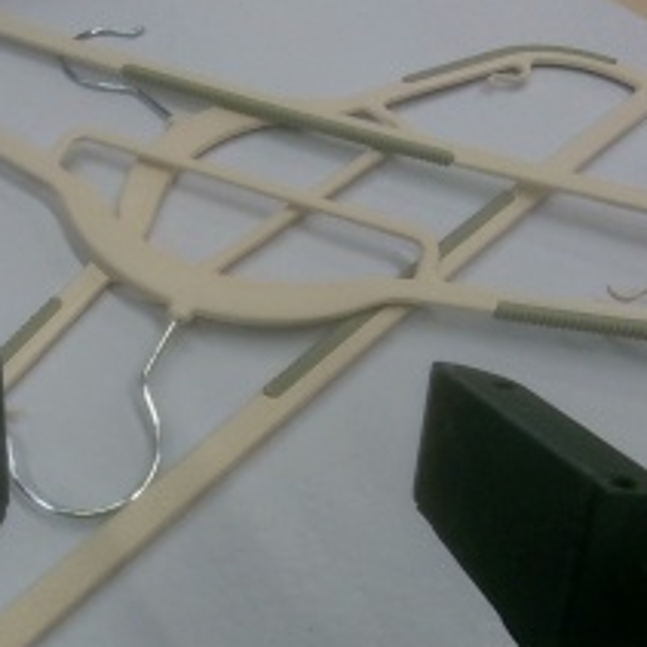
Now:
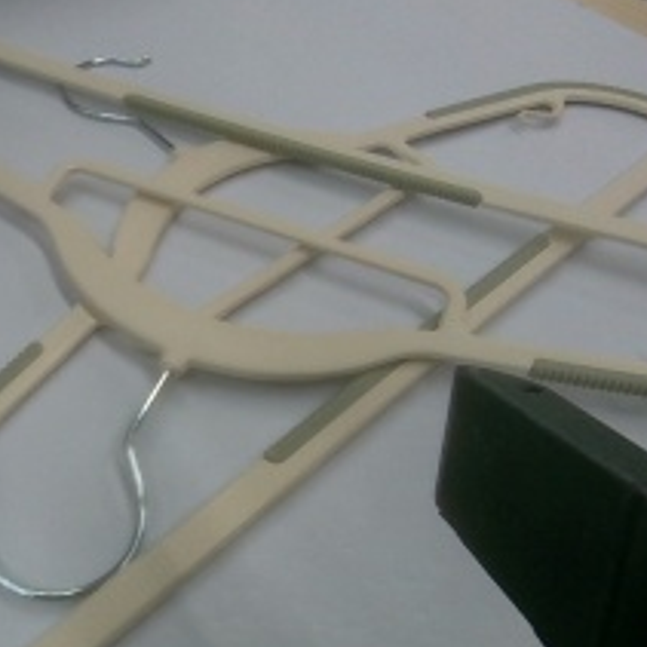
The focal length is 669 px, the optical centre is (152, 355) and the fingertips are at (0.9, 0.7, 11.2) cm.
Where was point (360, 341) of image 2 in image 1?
[345, 290]
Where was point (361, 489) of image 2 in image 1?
[348, 417]
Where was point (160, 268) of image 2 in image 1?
[164, 227]
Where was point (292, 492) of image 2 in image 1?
[289, 421]
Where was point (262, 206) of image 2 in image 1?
[254, 169]
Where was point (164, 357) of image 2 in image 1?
[170, 308]
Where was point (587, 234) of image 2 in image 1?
[548, 189]
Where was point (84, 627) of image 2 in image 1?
[109, 542]
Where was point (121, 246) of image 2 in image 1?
[126, 209]
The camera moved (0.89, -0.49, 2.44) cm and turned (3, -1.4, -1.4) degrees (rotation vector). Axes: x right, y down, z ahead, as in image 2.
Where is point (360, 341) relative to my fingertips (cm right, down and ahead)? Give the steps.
In image 1: (345, 290)
Lens distortion: small, but there's too little parallax to triangulate reliably
Depth by eye ≈ 21.2 cm
Right of the camera = (x - centre x) * depth / focal length = (360 - 152) * 21.2 / 669 = 6.6 cm
Down from the camera = (y - centre y) * depth / focal length = (341 - 355) * 21.2 / 669 = -0.4 cm
From the fingertips = (right, down, depth) - fingertips = (6.6, -0.4, 21.2) - (0.9, 0.7, 11.2) = (5.7, -1.1, 10.0) cm
Between the fingers? no
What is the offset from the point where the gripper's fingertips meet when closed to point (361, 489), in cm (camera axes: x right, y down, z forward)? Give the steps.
In image 1: (348, 417)
Lens distortion: small
With the camera's turn undone = (348, 417) rotated by (-3, 1.4, 1.4) degrees = (365, 458)
Shift in y = 458 - 489 = -31 px
Pixels from centre = 458 - 355 = 103 px
Depth = (focal length * move down - pixels from centre * move ahead) / shift = (669 * (-0.49) - 103 * 2.44) / (-31) = (-327.81 - 251.32) / (-31) = -579.13 / (-31) = 18.7 cm
Right of the camera = (x - centre x) * depth / focal length = (361 - 152) * 18.7 / 669 = 5.8 cm
Down from the camera = (y - centre y) * depth / focal length = (489 - 355) * 18.7 / 669 = 3.7 cm
From the fingertips = (right, down, depth) - fingertips = (5.8, 3.7, 18.7) - (0.9, 0.7, 11.2) = (4.9, 3.0, 7.5) cm
Between the fingers? no
